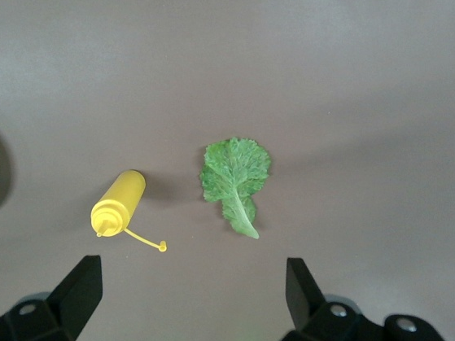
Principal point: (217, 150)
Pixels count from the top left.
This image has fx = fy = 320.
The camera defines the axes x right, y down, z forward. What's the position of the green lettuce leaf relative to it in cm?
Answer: (2.8, 3.7, 51.3)
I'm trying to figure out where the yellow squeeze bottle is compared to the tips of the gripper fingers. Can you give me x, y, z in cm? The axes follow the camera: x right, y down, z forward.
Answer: (-11.6, 1.7, 21.3)
